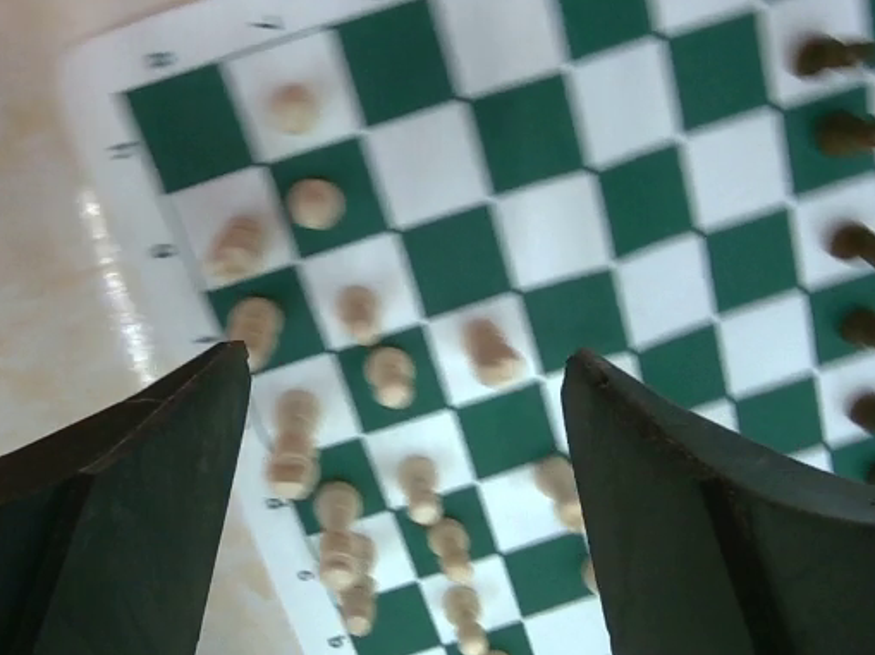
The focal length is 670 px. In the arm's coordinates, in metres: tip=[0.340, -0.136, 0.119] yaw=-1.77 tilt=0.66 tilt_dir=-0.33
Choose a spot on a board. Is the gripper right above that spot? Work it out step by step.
Board: pixel (562, 133)
Where the gripper would land: (378, 272)
Gap right in the picture ~ 0.067 m
Gap up in the picture ~ 0.050 m
Picture right, in the arm's axes = (cos(yaw), sin(yaw)) = (cos(-1.77), sin(-1.77)) = (-0.198, -0.980)
Picture up, in the arm's axes = (-sin(yaw), cos(yaw)) = (0.980, -0.198)
Move = gap right * picture right + gap up * picture up = 0.067 * (-0.198, -0.980) + 0.050 * (0.980, -0.198) = (0.036, -0.076) m
Goal = tip + move = (0.340, -0.136) + (0.036, -0.076) = (0.376, -0.212) m
Length of the move = sqrt(0.036**2 + (-0.076)**2) = 0.084 m
Lined up (within 0.02 m)? 0.084 >= 0.02, so no
